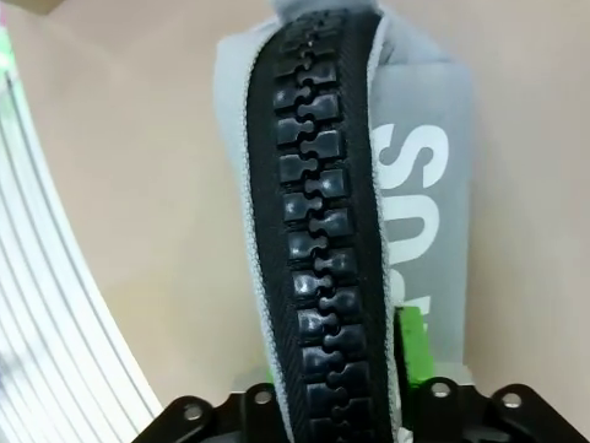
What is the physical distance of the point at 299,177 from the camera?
0.091m

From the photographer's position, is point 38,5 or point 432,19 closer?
point 432,19

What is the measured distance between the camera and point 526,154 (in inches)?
6.33

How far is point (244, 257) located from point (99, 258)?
0.078 meters

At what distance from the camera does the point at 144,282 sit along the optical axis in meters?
0.205

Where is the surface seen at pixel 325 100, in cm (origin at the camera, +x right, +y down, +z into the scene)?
(0.6, -2.6, 9.2)

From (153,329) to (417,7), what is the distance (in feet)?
0.618

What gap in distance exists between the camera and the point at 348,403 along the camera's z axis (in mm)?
88

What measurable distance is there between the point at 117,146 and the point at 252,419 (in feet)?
0.500

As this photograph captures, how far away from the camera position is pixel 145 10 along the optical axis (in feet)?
0.624

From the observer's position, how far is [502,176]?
16.4 centimetres

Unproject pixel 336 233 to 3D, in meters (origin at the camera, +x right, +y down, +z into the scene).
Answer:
(0.008, 0.002, 0.090)

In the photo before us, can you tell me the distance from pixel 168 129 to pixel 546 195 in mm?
165

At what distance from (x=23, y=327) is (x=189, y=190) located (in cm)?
34.5

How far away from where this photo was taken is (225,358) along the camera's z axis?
0.658 ft

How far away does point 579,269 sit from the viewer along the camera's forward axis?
0.525 feet

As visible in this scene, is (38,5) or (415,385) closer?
(415,385)

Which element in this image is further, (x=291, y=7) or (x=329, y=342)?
(x=291, y=7)

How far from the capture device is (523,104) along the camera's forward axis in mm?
159

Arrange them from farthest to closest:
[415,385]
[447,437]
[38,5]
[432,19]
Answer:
[38,5], [432,19], [415,385], [447,437]

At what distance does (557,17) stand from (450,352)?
14.4 centimetres

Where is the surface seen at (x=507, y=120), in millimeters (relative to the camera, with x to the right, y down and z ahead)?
(84, -40, 161)

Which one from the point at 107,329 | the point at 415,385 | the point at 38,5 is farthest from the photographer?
the point at 107,329
